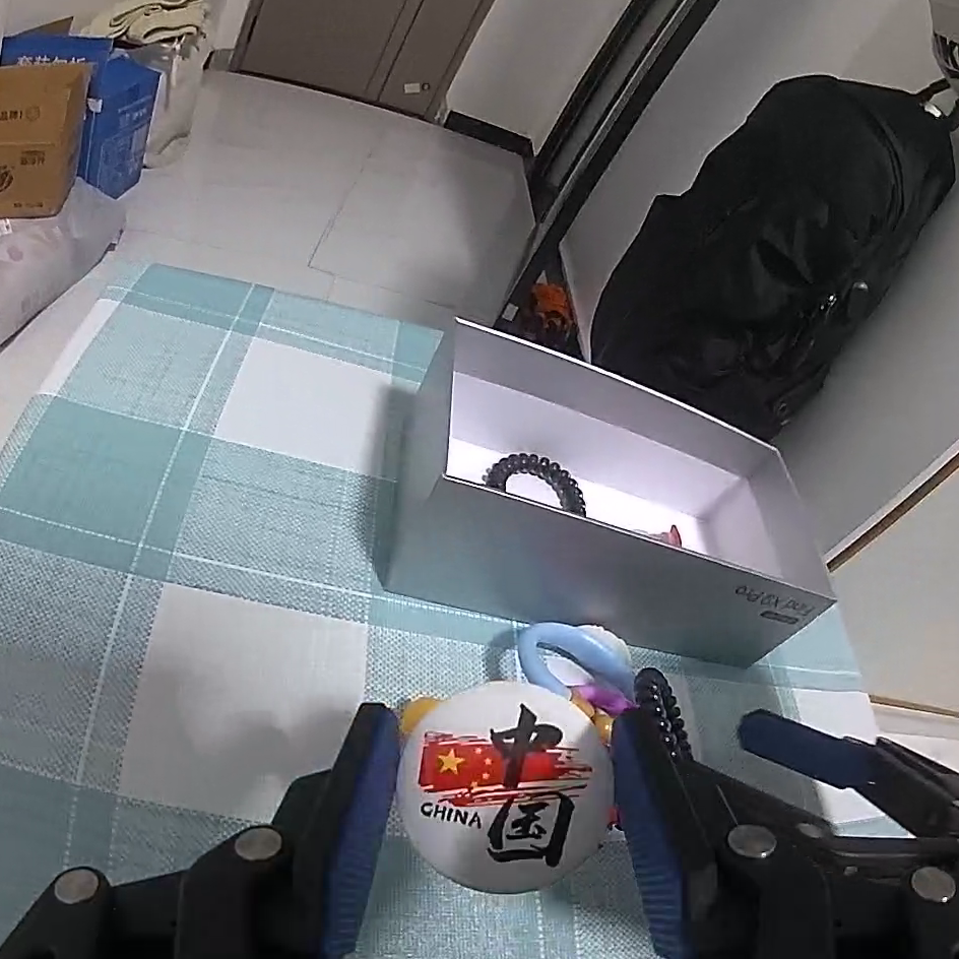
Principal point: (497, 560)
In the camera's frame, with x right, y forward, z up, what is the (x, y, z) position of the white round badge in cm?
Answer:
(0.1, 11.4, -3.7)
